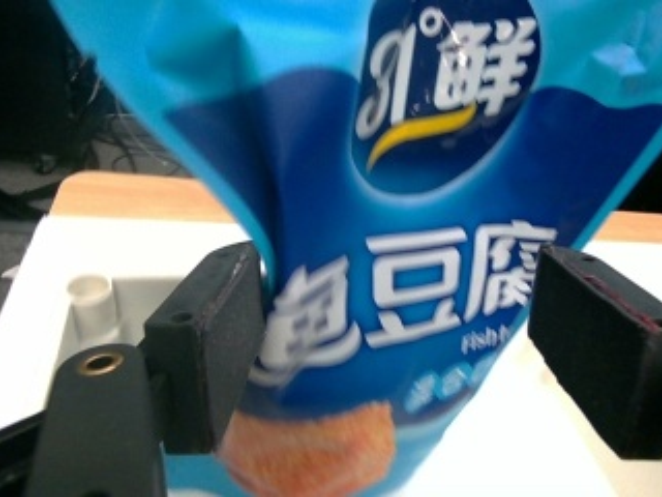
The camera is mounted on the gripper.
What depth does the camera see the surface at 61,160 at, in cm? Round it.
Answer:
144 centimetres from the camera.
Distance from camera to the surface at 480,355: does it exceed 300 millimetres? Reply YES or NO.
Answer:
NO
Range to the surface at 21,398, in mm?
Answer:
Its depth is about 229 millimetres.
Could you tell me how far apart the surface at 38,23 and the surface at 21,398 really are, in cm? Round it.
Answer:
approx 135 centimetres
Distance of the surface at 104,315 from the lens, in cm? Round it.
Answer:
20 centimetres or so.
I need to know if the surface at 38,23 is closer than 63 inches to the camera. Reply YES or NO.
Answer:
YES
